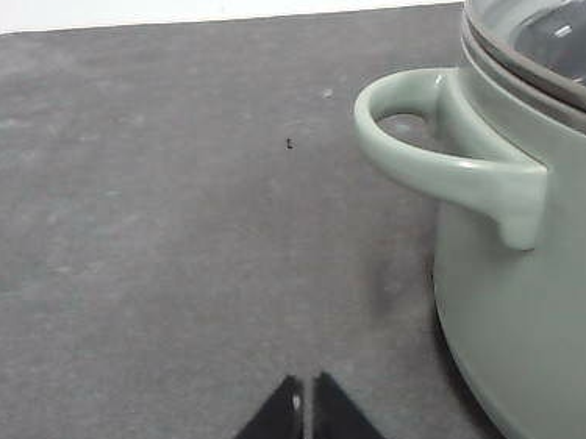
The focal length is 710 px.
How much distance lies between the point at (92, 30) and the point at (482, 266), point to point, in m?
0.616 metres
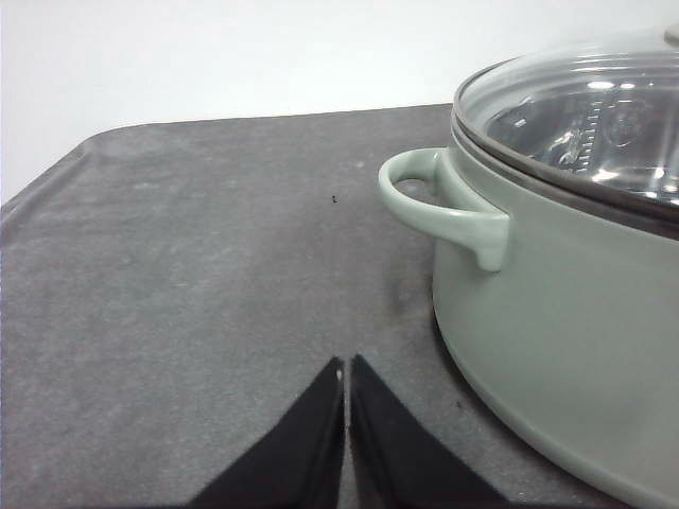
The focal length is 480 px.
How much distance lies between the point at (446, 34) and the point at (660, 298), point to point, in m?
0.616 metres
